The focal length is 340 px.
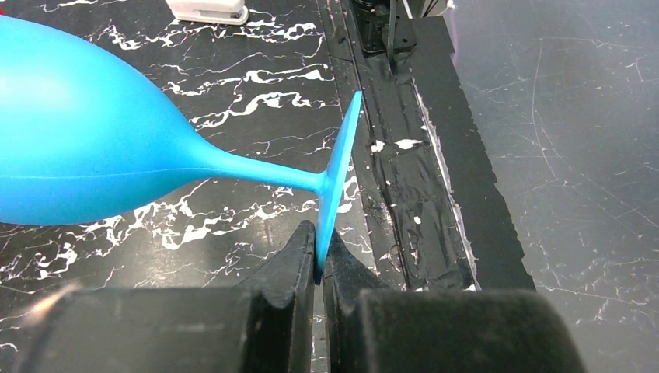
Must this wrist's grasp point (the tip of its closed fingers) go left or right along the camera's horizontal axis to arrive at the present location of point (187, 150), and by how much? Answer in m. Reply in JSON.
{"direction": "left", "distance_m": 0.048}

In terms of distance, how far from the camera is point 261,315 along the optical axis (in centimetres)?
3.9

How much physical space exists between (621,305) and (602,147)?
0.171 meters

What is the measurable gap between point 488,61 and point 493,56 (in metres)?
0.012

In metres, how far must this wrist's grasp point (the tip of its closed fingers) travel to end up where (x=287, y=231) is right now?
0.208

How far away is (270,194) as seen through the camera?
0.368 m

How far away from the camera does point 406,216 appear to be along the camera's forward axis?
1.169ft

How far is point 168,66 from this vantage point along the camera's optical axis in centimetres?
43.7

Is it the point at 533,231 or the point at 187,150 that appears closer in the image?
the point at 187,150

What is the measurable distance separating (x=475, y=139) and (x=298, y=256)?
0.341 m

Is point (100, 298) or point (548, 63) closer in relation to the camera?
point (100, 298)

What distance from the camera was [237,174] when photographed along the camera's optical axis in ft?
0.426

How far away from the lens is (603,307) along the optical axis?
31.4 cm

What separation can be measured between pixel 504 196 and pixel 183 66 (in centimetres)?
42.0

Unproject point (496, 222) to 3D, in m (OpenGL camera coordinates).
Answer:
(0.179, -0.034, -0.345)

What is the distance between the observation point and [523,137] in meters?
0.380

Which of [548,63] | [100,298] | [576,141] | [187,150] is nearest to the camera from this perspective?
[100,298]

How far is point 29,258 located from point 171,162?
1.168 ft

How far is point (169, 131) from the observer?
0.122 metres

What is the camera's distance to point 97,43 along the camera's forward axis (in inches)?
17.97

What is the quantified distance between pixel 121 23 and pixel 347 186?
15.72 inches

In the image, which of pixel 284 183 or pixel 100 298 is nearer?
pixel 100 298

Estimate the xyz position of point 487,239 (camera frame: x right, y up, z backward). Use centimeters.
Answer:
(16.7, -5.1, -33.9)

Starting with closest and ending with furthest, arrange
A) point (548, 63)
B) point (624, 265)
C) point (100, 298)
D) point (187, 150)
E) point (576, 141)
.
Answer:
point (100, 298)
point (187, 150)
point (624, 265)
point (576, 141)
point (548, 63)

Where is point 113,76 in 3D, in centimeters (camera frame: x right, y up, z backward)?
(-7.4, 4.0, -11.7)

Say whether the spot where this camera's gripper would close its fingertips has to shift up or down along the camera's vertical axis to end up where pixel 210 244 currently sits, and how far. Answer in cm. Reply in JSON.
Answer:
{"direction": "down", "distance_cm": 3.9}

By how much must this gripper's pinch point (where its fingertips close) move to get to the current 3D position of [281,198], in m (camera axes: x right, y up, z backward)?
(-0.043, 0.008, -0.216)
